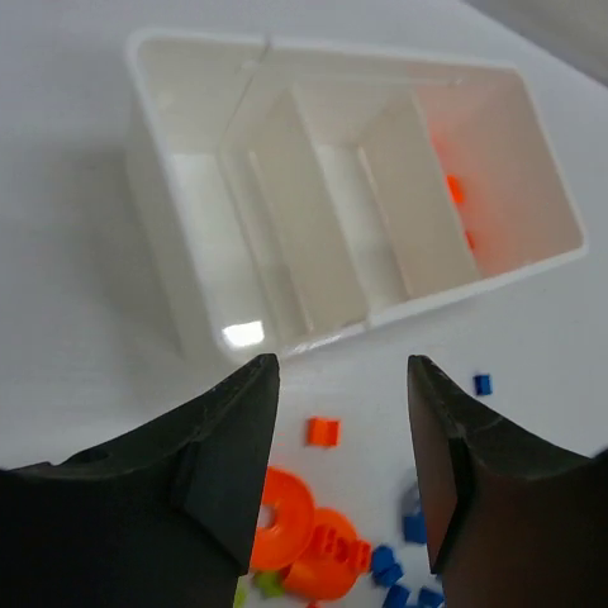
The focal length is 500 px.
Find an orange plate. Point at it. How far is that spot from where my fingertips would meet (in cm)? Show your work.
Where the fingertips would meet: at (349, 365), depth ≈ 14.9 cm
Orange plate: at (283, 541), depth ≈ 25.8 cm
Ahead = object depth - fingertip depth = 25.8 - 14.9 = 10.9 cm
Right of the fingertips ≈ -3.9 cm
Down from the fingertips ≈ 10.4 cm
Straight-line distance = √(ahead² + right² + down²) = √(10.9² + (-3.9)² + 10.4²) = 15.6 cm
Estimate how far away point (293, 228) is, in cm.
29.7
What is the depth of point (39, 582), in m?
0.046
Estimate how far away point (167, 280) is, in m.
0.255
